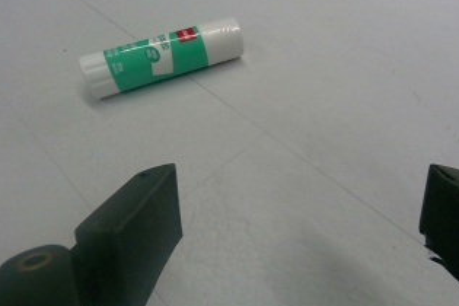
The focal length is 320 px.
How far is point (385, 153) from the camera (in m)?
0.169
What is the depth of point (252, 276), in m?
0.132
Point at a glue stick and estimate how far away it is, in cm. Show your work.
Position in the image: (153, 59)
Endpoints: (87, 78), (241, 34)
Span in pixels = √((241 - 87)² + (78 - 34)²) = 160 px
Physical span ≈ 9.6 cm
Depth = focal length × physical span / span in pixels = 320 × 9.6 / 160 = 19.2 cm
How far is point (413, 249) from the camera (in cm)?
13.8
